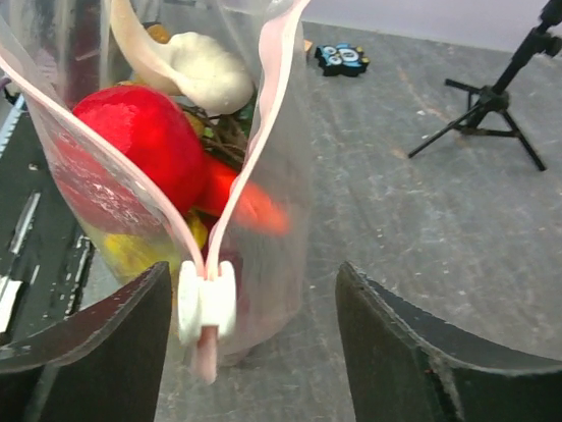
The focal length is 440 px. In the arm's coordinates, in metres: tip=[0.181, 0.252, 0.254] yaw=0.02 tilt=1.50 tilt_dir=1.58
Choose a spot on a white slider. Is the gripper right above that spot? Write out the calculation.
White slider: pixel (205, 314)
Going straight down, the gripper lands at: (209, 417)
Offset right in the picture ≈ -0.015 m
Offset up in the picture ≈ -0.023 m, ignoring height (the point only appears above the landing spot because of the viewpoint)
Picture right, in the arm's axes = (cos(yaw), sin(yaw)) = (cos(0.02), sin(0.02)) = (1.000, 0.020)
Picture up, in the arm's axes = (-sin(yaw), cos(yaw)) = (-0.020, 1.000)
Move = offset right × picture right + offset up × picture up = -0.015 × (1.000, 0.020) + (-0.023) × (-0.020, 1.000) = (-0.015, -0.023) m
Target = tip + move = (0.181, 0.252) + (-0.015, -0.023) = (0.166, 0.229) m
Length of the move = √((-0.015)² + (-0.023)²) = 0.027 m
Lined up (within 0.02 m)? 0.027 ≥ 0.02, so no
